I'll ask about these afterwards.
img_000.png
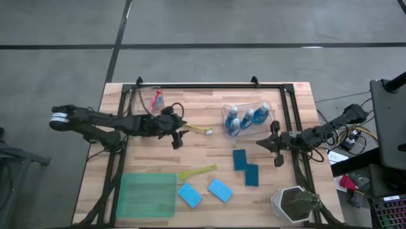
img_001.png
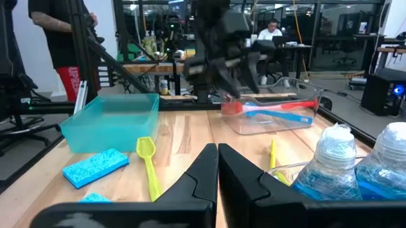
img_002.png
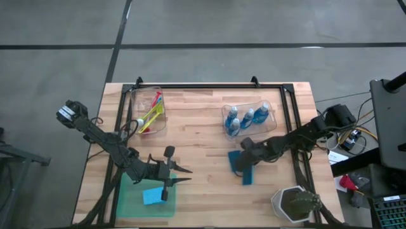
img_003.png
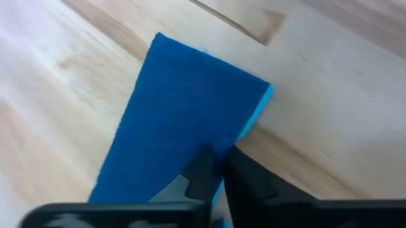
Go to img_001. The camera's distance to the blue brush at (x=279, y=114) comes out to 2 feet.
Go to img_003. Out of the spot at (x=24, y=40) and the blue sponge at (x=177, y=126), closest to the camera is the blue sponge at (x=177, y=126).
